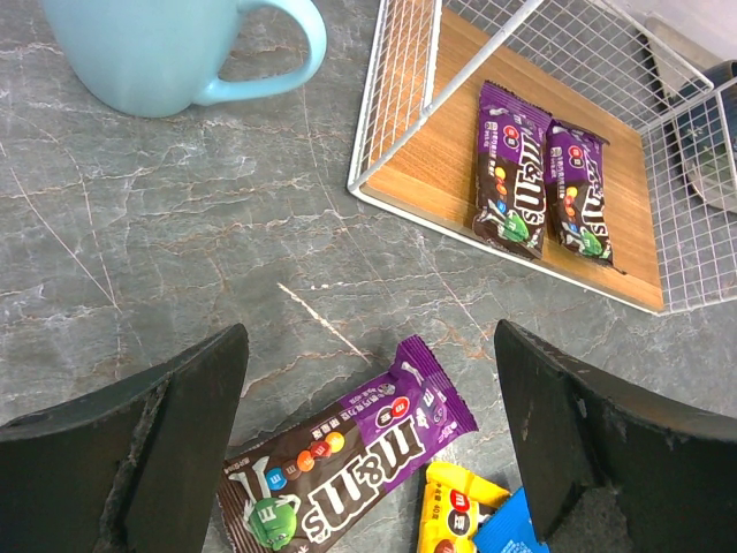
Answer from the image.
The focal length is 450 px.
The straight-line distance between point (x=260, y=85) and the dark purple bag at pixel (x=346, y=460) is 0.179 meters.
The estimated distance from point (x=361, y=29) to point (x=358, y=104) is 0.066 meters.
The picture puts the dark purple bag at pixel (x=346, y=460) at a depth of 0.209 meters.
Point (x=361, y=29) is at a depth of 0.321 meters.
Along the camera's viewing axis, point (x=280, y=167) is 0.258 meters out.
